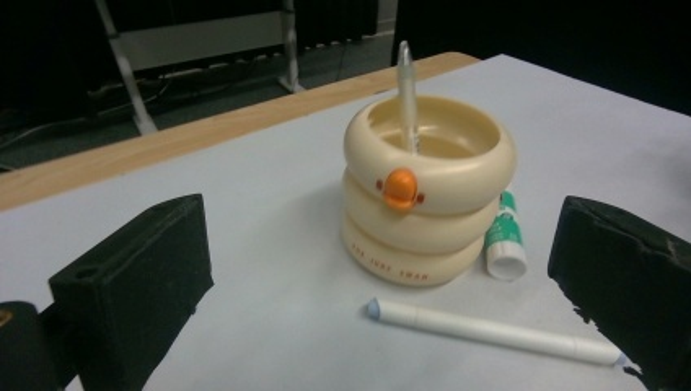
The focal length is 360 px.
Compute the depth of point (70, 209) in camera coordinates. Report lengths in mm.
283mm, roughly.
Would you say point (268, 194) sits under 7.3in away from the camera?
nope
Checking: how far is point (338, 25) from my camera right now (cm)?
Somewhere near 240.3cm.
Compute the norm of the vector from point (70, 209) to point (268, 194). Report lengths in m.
They're about 0.157m apart.
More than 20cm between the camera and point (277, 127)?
yep
